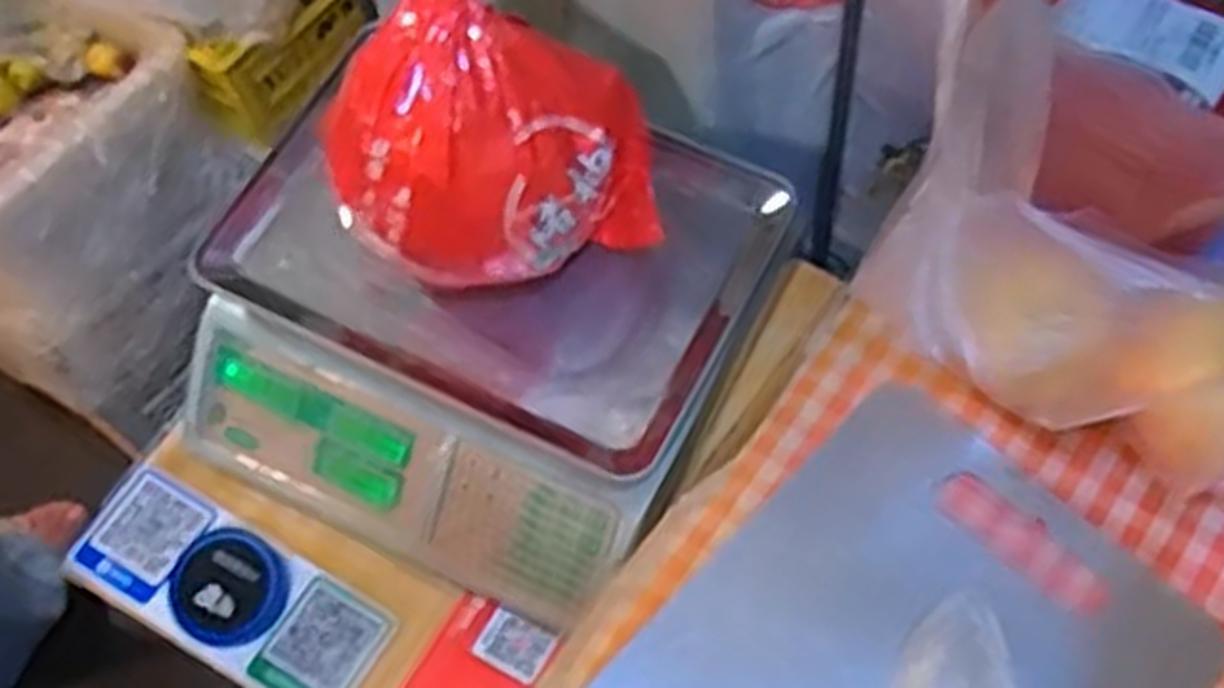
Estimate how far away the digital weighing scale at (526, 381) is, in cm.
85.8
